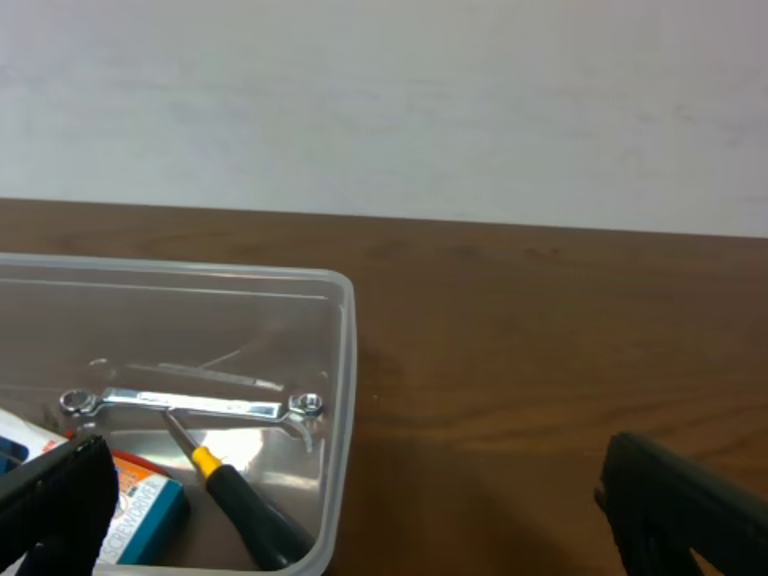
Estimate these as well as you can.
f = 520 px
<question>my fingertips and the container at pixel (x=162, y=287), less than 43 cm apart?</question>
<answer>yep</answer>
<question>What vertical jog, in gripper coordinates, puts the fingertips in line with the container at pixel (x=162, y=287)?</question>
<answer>down: 5.4 cm</answer>
